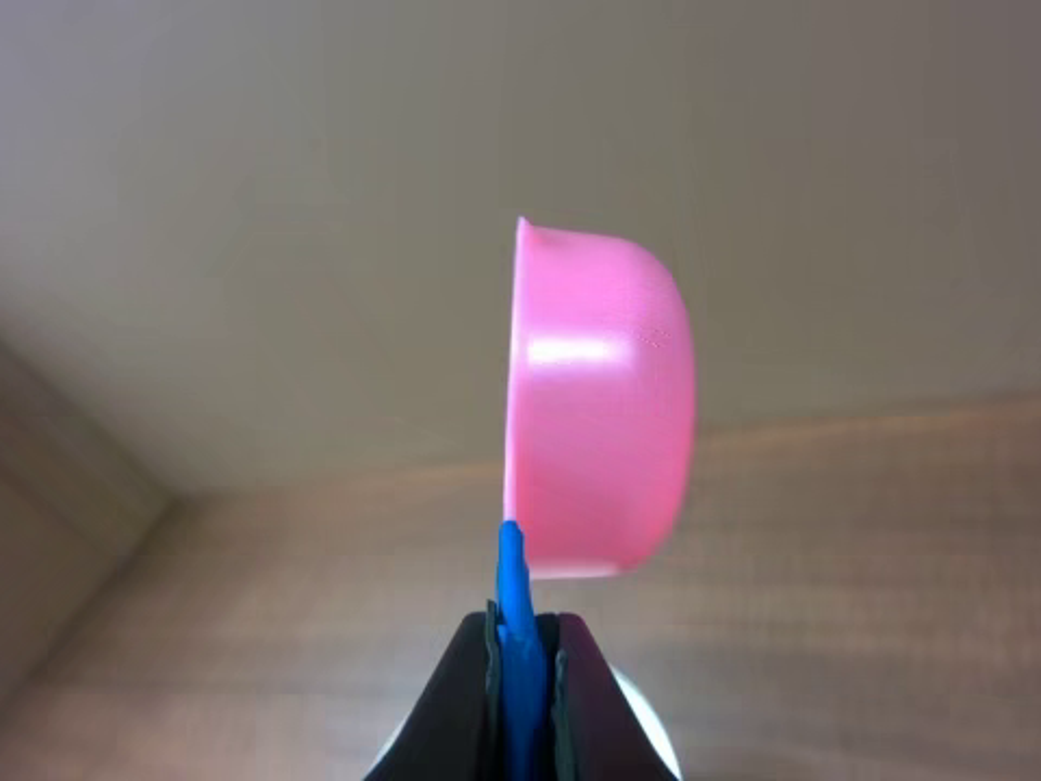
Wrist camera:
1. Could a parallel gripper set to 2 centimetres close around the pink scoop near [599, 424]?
no
